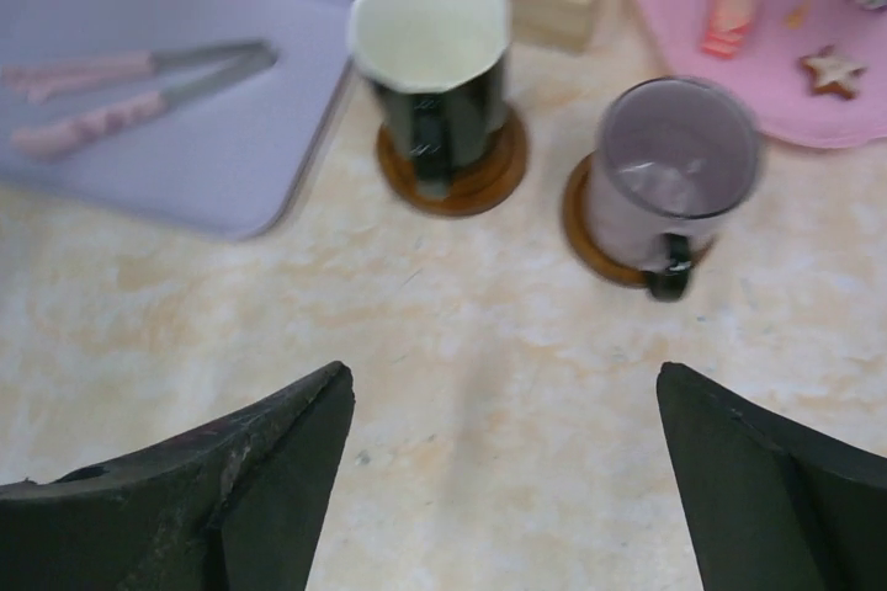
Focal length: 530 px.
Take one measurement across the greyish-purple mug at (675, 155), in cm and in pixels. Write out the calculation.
True size ≈ 11.5 cm
Endpoints: (609, 255), (721, 87)
Size in pixels = √((721 − 609)² + (255 − 87)²) = 202 px
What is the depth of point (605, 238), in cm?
33.4
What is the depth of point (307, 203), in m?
0.375
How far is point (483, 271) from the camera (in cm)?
36.2
